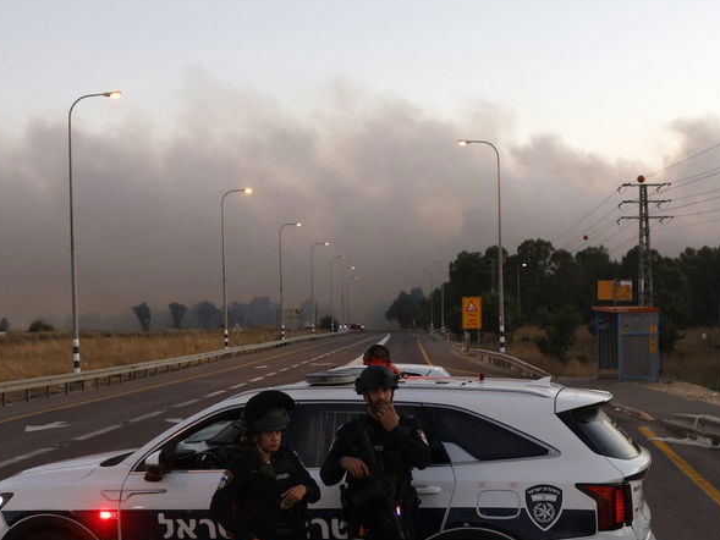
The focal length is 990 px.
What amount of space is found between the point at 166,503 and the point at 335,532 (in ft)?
3.44

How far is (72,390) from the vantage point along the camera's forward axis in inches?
1371

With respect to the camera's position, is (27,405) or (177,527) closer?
(177,527)

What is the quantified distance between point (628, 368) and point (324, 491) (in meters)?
28.5

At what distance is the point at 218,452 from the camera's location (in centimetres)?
610

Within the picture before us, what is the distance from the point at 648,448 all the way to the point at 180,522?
11016mm

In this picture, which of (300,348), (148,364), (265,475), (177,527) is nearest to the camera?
(265,475)

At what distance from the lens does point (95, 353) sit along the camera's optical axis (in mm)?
55434

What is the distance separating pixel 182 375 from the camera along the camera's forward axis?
4153cm

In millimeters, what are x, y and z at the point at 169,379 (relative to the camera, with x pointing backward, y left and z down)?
(-39163, 7505, 4344)

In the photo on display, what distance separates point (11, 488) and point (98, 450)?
10.00 m

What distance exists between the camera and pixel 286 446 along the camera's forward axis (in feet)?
18.0

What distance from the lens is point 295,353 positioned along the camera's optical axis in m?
63.9

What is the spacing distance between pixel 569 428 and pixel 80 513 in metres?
3.01

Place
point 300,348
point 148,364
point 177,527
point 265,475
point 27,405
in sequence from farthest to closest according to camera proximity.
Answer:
point 300,348 > point 148,364 > point 27,405 > point 177,527 > point 265,475

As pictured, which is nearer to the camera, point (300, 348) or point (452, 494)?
point (452, 494)

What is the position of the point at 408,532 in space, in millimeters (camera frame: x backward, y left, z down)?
(-5343, -266, 1430)

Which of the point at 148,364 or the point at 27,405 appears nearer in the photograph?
the point at 27,405

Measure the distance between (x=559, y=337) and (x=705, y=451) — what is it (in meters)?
55.1

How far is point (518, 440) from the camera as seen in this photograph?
5.75 metres

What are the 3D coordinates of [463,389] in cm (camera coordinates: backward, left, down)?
(-614, -65, 75)

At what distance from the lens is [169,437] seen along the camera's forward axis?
6197mm

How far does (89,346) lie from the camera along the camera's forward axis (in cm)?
6441
